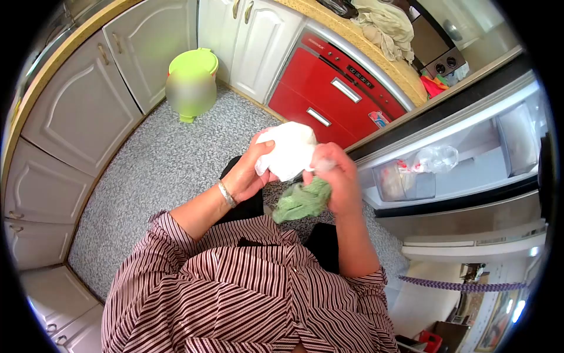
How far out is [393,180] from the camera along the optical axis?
0.436 m

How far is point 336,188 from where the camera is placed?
0.258 metres

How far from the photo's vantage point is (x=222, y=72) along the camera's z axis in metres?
0.961

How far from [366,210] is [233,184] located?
118.1cm

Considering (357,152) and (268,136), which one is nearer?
(268,136)

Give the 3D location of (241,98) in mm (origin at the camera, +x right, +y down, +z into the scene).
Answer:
(-236, -515, 1088)

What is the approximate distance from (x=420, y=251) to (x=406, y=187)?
1452 mm

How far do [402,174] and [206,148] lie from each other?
94.1 cm

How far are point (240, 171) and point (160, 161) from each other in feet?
2.689

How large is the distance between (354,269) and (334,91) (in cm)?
83.4

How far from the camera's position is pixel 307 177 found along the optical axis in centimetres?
29.1

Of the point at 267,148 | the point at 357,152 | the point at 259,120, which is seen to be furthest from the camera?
the point at 259,120

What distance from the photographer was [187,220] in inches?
11.90

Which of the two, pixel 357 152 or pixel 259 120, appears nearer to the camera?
pixel 357 152

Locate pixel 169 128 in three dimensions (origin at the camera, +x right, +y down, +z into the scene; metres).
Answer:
(-0.647, -0.295, 0.917)

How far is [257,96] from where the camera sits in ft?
3.329

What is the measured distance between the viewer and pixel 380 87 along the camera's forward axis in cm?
57.3

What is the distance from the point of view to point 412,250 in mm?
1251

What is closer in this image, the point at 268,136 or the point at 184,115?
the point at 268,136

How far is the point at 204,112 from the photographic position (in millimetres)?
992

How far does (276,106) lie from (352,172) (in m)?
0.870

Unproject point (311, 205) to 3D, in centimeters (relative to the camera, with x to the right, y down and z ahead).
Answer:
(5.3, 4.4, 28.1)

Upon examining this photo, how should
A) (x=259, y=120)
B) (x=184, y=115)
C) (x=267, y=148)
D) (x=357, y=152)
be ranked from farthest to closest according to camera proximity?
(x=259, y=120), (x=184, y=115), (x=357, y=152), (x=267, y=148)
